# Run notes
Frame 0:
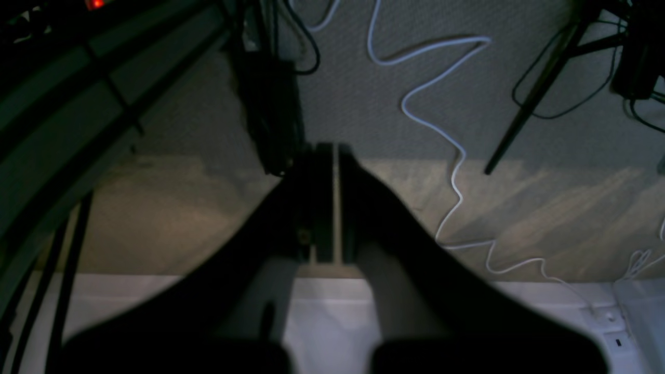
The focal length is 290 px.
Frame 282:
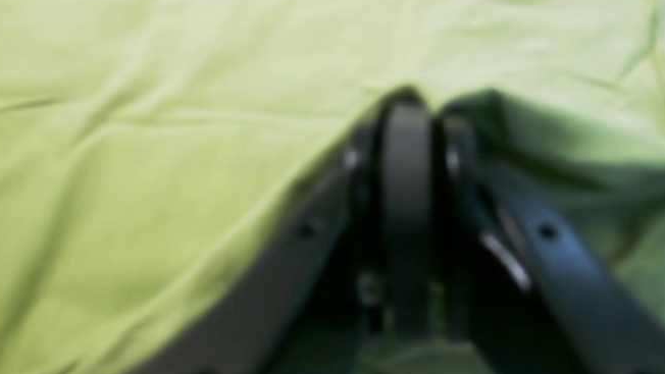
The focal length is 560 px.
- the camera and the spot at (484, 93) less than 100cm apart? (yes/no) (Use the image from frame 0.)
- yes
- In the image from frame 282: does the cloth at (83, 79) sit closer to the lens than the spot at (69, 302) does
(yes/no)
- no
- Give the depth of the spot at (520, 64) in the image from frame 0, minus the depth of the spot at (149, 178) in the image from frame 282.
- 17.0cm
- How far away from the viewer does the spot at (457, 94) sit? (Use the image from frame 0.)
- about 42.7cm
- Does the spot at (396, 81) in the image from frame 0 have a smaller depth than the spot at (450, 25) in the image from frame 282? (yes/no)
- no
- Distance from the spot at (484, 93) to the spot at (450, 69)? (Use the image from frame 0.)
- about 7.1cm
